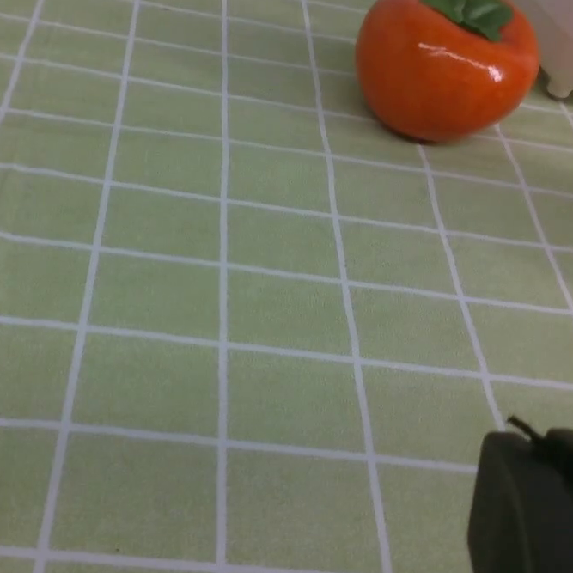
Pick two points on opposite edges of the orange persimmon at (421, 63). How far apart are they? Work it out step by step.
Real size ~ 8.4 cm
Edge pixels: (356, 72), (538, 48)
Size in the image = sqrt((538 - 356)**2 + (72 - 48)**2) = 184 px
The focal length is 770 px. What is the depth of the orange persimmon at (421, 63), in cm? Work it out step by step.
Distance = focal length * real size / size in the image = 770 * 8.4 / 184 = 35.2 cm
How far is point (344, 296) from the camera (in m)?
0.297
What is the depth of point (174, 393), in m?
0.250
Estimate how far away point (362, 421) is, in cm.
25.8
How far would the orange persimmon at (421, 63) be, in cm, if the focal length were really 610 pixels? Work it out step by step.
Distance = focal length * real size / size in the image = 610 * 8.4 / 184 = 27.8 cm
